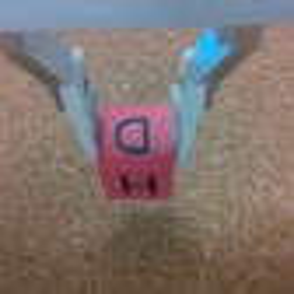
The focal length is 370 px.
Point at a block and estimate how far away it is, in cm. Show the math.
Pixel: (134, 159)
Edges: (99, 152), (173, 152)
Apparent size = 173 - 99 = 74 px
Real size ≈ 3.3 cm
Depth = focal length · real size / apparent size = 370 · 3.3 / 74 = 16.5 cm
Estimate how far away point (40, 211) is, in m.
0.248
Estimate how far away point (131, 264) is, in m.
0.225
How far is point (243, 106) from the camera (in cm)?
28.4
